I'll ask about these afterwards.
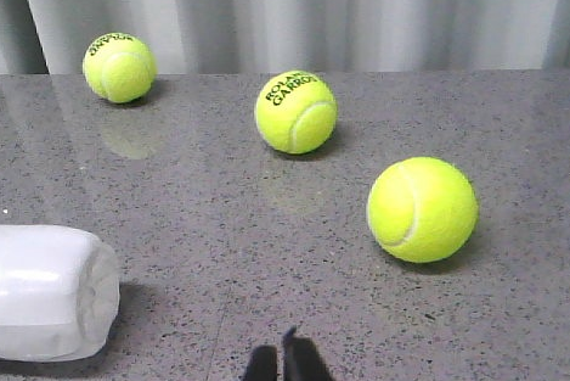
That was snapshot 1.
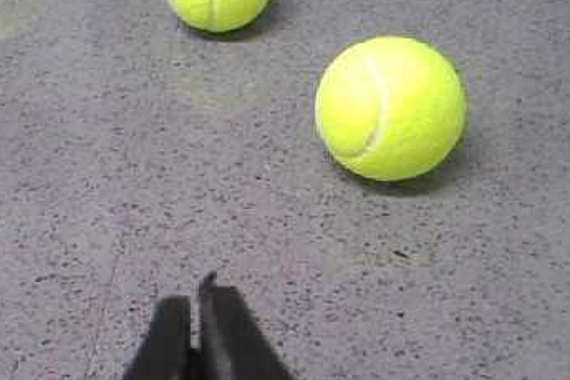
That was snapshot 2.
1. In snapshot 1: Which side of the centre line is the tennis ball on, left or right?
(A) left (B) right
(B) right
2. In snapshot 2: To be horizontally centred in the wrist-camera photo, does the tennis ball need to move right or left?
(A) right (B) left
(B) left
